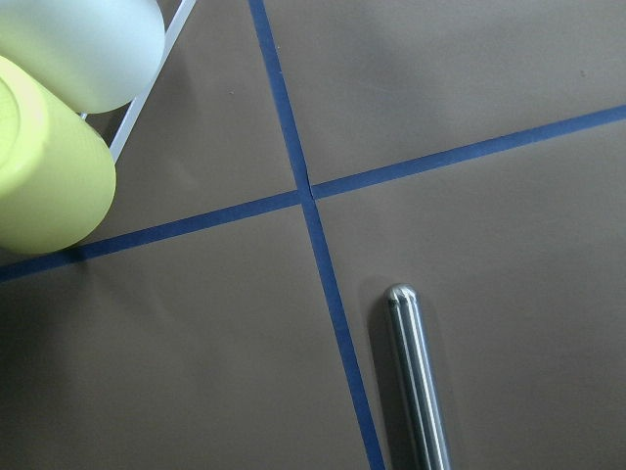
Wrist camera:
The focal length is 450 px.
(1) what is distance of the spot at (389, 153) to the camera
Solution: The depth is 30.8 cm.
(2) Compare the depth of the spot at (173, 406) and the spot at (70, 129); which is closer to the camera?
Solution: The spot at (70, 129), by the look of it.
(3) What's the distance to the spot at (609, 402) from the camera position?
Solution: Roughly 30.9 cm from the viewpoint.
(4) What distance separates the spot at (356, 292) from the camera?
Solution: Close to 30.7 cm.
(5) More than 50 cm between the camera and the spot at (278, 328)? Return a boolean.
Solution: False
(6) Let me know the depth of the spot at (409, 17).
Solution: 30.9 cm.
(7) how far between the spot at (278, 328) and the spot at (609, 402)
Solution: The distance is about 23.2 cm.
